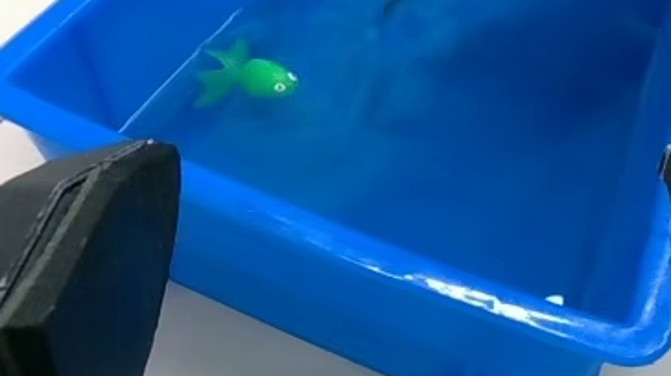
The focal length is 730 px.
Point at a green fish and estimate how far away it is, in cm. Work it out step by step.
Pixel: (262, 76)
Opposite edges: (198, 76), (282, 67)
Size in the image = √((282 − 198)² + (76 − 67)²) = 84 px
True size ≈ 3.2 cm
Depth = focal length × true size ÷ size in the image = 730 × 3.2 ÷ 84 = 27.8 cm
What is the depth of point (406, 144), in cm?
27.4
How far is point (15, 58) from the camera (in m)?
0.205
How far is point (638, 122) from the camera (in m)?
0.277
